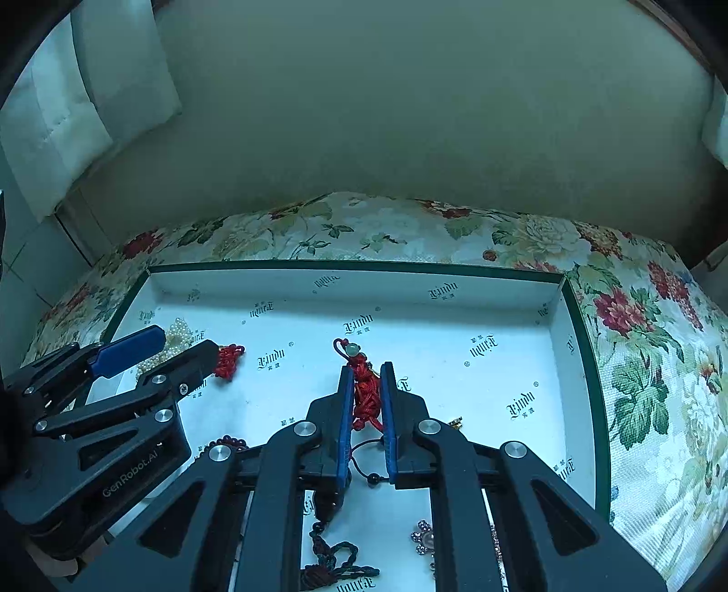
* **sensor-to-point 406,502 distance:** 10.8 cm
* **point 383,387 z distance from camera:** 10.3 cm
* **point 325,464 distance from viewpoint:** 6.8 cm
